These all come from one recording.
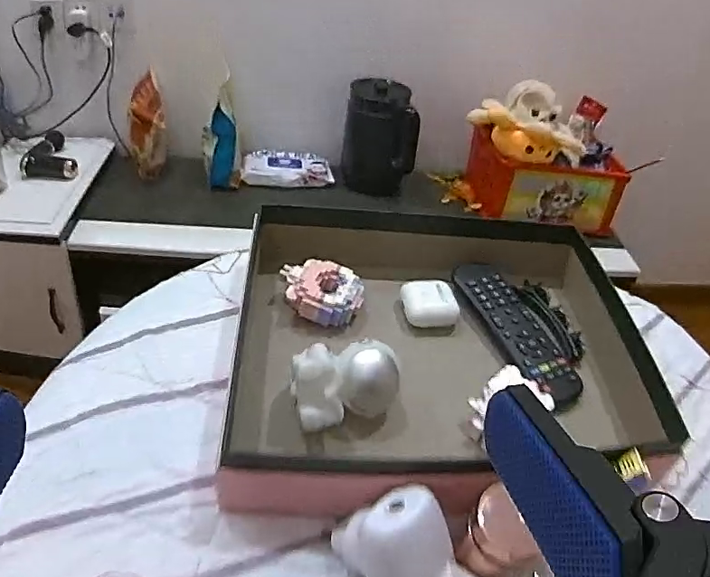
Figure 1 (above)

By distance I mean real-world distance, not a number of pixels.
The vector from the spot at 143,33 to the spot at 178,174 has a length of 0.33 metres.
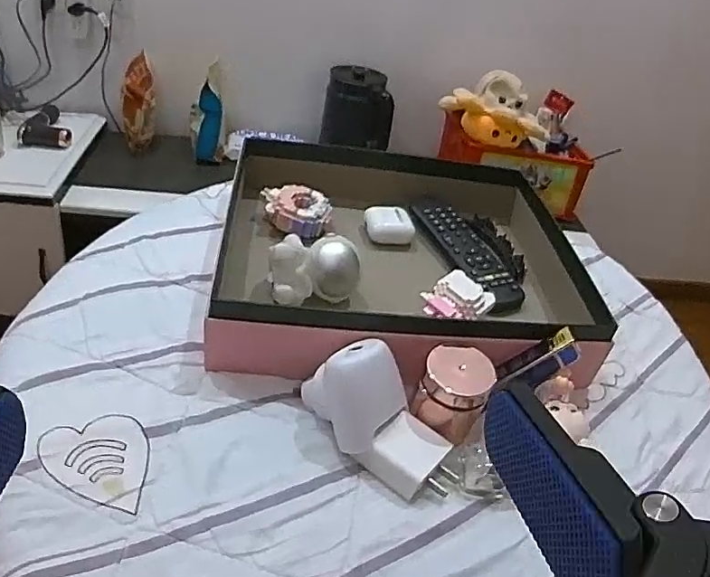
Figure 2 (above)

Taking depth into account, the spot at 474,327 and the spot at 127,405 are 0.22 metres apart.
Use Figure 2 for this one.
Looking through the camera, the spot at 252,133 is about 1.29 metres away.
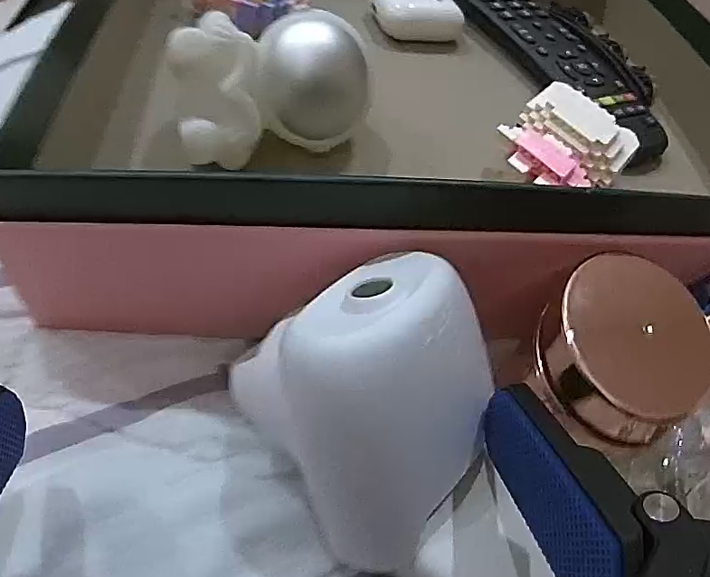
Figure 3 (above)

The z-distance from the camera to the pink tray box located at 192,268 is 0.13 metres.
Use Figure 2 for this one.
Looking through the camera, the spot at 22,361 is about 0.32 metres away.
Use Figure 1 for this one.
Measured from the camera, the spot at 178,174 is 1.17 metres away.
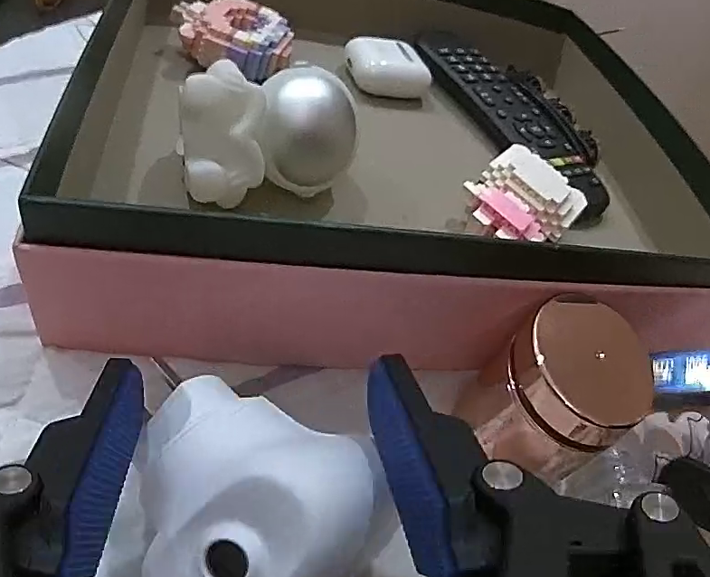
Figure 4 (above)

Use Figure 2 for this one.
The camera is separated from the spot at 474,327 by 0.35 metres.
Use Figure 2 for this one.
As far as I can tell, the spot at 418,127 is 1.36 metres from the camera.
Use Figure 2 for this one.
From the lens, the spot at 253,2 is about 1.12 metres away.
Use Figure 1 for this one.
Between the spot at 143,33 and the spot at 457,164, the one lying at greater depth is the spot at 457,164.
